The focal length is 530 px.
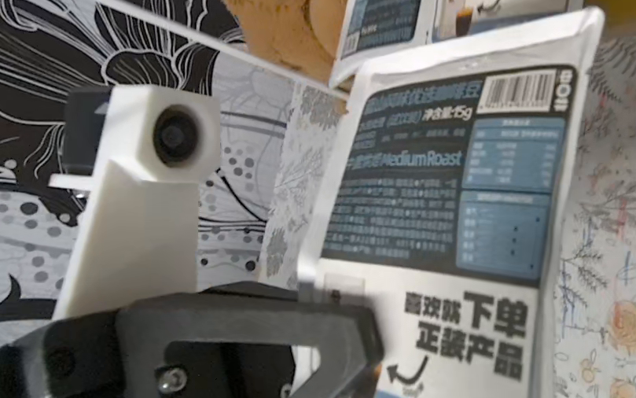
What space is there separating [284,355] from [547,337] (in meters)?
0.114

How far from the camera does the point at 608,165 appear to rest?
0.331 m

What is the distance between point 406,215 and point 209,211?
0.716m

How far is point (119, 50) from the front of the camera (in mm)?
798

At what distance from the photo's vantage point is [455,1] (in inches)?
9.61

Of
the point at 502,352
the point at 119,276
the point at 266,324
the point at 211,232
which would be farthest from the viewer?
the point at 211,232

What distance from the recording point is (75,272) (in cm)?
20.5

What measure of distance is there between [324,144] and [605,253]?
0.440m

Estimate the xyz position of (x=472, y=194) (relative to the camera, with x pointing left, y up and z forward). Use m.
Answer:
(-0.042, 0.001, 0.138)

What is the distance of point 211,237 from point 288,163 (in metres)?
0.158

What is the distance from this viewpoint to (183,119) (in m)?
0.216

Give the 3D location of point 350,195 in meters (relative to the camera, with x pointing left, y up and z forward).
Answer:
(-0.012, 0.001, 0.177)

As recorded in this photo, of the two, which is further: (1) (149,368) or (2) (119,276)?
(2) (119,276)

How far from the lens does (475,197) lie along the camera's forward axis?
0.448ft

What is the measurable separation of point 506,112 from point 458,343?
59mm

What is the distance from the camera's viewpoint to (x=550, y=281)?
4.43 inches

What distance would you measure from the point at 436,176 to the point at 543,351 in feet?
0.188

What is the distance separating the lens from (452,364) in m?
0.132

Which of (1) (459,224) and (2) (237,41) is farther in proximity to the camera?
(2) (237,41)

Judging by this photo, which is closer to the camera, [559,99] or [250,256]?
[559,99]

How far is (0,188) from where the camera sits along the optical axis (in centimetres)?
74.1

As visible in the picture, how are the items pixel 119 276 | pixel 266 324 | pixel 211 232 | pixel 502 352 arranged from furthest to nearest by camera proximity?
1. pixel 211 232
2. pixel 119 276
3. pixel 266 324
4. pixel 502 352

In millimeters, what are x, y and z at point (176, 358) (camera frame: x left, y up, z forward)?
(40, -45, 183)
